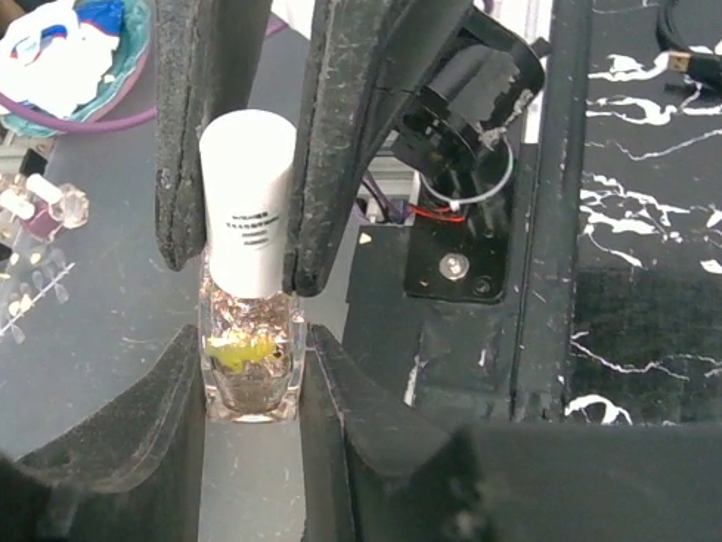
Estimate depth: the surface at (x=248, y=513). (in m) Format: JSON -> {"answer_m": 0.033}
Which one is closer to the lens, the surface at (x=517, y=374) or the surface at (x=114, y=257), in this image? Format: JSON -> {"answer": "surface at (x=517, y=374)"}
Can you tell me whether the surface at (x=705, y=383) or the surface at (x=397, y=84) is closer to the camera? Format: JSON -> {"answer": "surface at (x=397, y=84)"}
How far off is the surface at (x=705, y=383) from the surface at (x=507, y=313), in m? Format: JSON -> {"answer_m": 0.116}
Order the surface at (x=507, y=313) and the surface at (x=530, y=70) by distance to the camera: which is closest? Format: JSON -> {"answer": "surface at (x=530, y=70)"}
